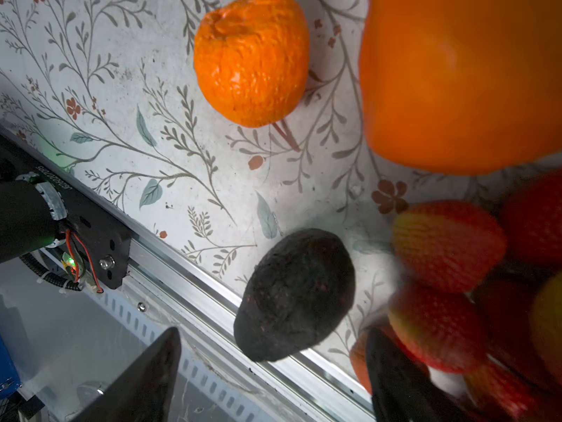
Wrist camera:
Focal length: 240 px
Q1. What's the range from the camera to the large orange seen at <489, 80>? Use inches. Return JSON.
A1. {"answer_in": 1.9}

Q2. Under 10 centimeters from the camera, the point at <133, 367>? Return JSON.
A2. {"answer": true}

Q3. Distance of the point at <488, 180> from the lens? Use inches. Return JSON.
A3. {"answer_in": 4.3}

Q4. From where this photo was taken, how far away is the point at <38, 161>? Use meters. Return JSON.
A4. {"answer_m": 0.225}

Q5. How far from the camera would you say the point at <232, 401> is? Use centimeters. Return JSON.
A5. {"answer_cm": 22.4}

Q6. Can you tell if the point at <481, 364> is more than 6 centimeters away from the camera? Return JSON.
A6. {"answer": true}

